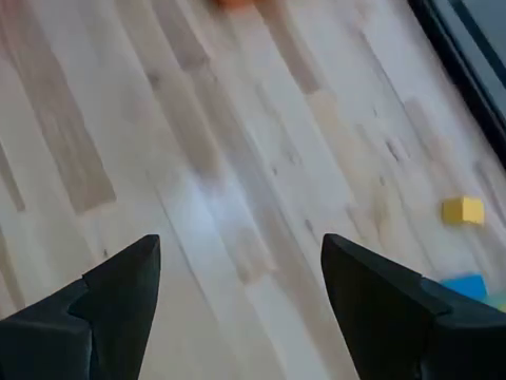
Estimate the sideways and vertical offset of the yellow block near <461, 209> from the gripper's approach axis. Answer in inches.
right 11.7 in, then down 4.3 in

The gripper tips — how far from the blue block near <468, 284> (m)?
0.435 m

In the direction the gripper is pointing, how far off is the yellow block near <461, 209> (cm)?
28.1 cm

